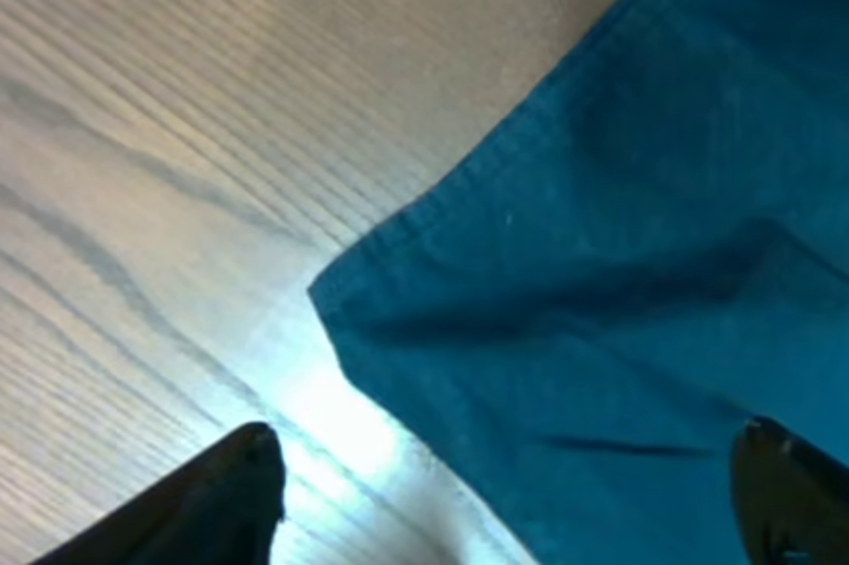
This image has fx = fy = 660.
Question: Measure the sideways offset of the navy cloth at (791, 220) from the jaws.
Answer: right: 111 mm

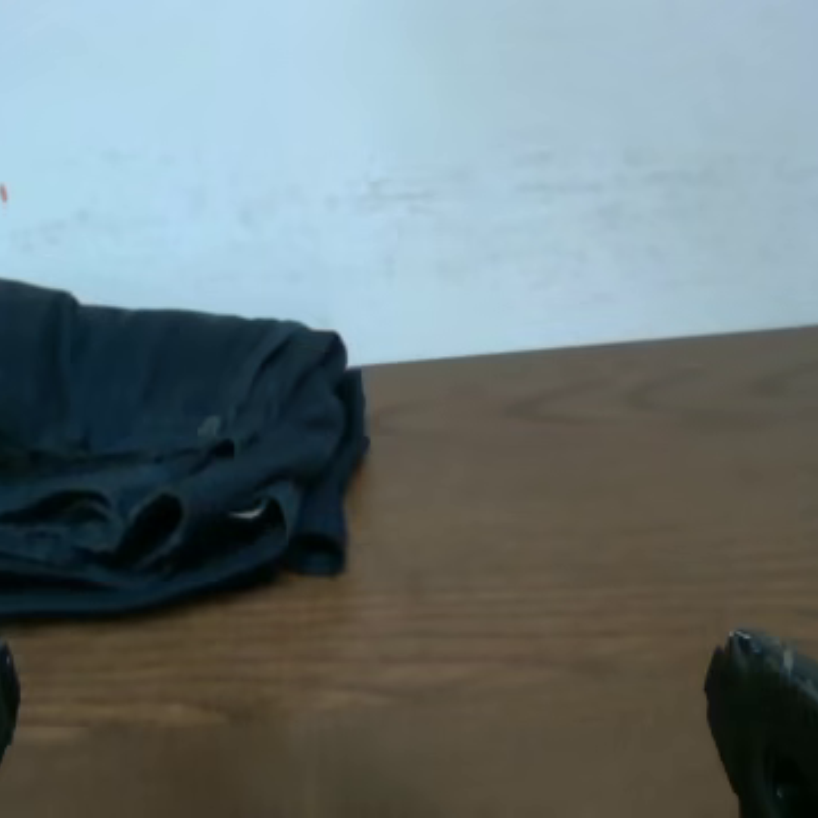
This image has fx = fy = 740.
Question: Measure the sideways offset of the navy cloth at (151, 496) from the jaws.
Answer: left: 96 mm

